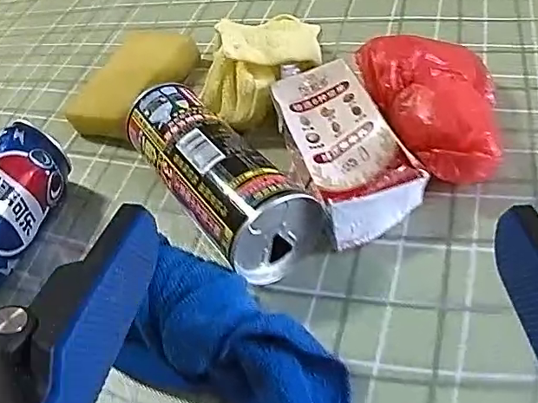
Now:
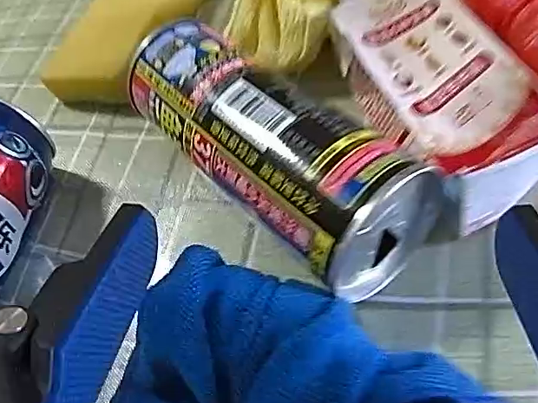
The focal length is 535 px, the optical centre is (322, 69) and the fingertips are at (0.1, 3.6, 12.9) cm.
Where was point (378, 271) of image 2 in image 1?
[276, 266]
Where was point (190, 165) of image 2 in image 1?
[163, 185]
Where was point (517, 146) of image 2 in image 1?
[376, 189]
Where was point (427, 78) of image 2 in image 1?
[329, 137]
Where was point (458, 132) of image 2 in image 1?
[342, 176]
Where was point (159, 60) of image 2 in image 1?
[147, 110]
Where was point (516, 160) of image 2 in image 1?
[373, 198]
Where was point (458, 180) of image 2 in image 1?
[330, 208]
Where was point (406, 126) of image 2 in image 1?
[309, 170]
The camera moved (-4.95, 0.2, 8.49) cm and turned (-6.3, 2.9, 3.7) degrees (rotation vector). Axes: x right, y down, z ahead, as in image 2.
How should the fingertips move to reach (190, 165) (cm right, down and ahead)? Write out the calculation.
In image 1: (163, 185)
Lens distortion: too large to triangulate
Depth by eye ≈ 23.2 cm
Right of the camera ≈ -5.9 cm
Down from the camera ≈ 4.3 cm
Offset = (right, down, depth) - fingertips = (-5.9, 4.3, 23.2) - (0.1, 3.6, 12.9) = (-6.0, 0.7, 10.3) cm
Is that point where the fingertips would close? no
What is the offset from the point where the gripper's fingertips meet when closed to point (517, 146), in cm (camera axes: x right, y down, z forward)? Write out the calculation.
In image 1: (376, 189)
Lens distortion: noticeable, but triangulation still works here
Without the rotation = (376, 189) rotated by (6.3, -2.9, -3.7) degrees = (354, 125)
Disparity in x = 354 - 517 = -163 px
Pixels from centre = 354 - 322 = 32 px
Depth = (focal length · move right - pixels from centre · move ahead) / disparity = (535 · (-4.95) - 32 · 8.49) / (-163) = (-2648.25 - 271.68) / (-163) = -2919.93 / (-163) = 17.9 cm
Right of the camera ≈ 6.9 cm
Down from the camera ≈ 2.7 cm
Offset = (right, down, depth) - fingertips = (6.9, 2.7, 17.9) - (0.1, 3.6, 12.9) = (6.8, -0.9, 5.0) cm
Is that point where the fingertips would close? no
